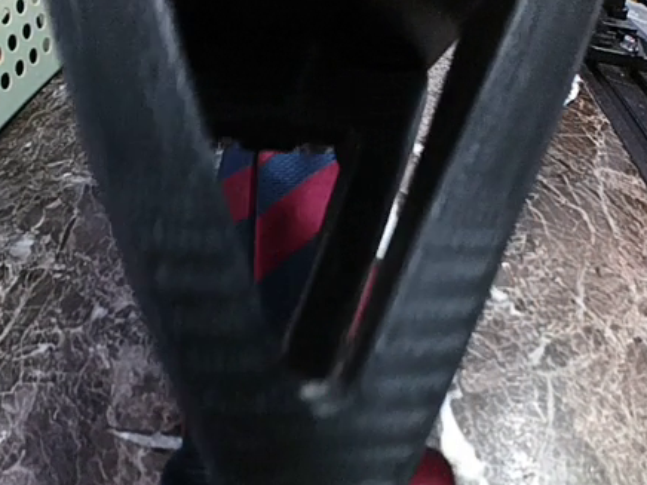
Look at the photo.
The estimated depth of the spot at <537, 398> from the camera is 0.122 meters.
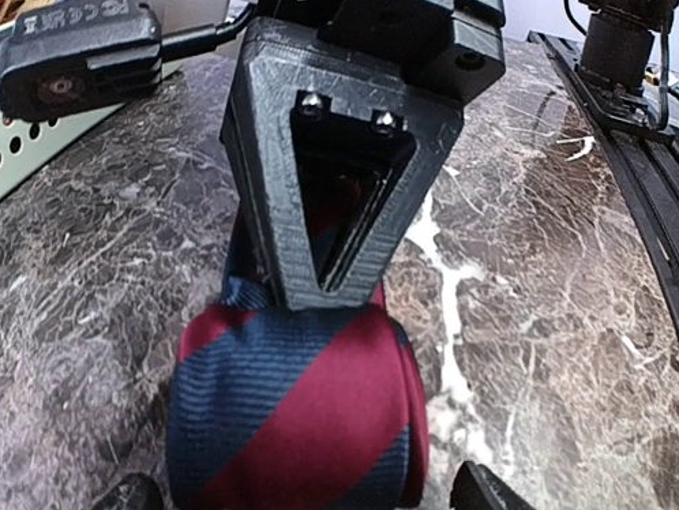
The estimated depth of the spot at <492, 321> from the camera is 0.156 meters.
